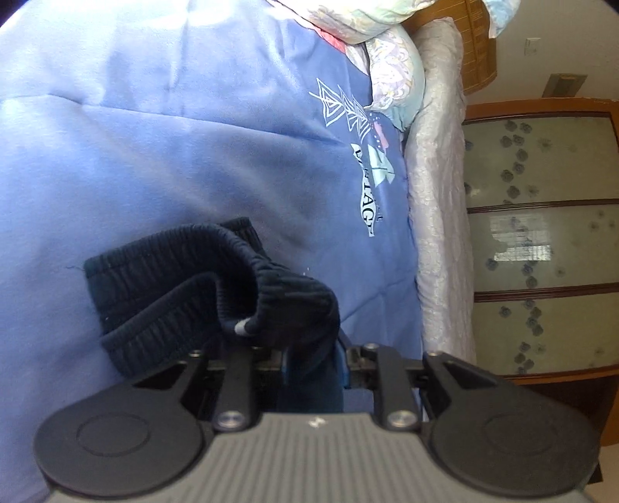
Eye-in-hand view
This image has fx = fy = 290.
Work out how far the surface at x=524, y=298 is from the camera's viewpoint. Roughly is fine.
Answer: 1.7 meters
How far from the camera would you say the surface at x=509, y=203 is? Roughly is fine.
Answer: 1.7 meters
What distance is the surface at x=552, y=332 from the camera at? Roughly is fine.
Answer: 1.6 meters
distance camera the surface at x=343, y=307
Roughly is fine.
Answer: 0.4 meters
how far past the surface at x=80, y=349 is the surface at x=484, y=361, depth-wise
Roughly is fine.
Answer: 1.8 meters
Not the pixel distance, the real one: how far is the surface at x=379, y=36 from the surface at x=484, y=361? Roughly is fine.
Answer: 2.2 meters
